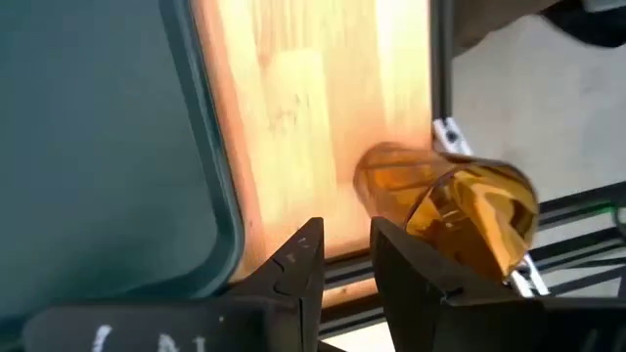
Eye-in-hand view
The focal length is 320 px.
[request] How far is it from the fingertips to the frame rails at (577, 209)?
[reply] 14.8 in.
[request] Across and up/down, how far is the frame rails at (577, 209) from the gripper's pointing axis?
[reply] Right: 11.2 in and down: 3.8 in.
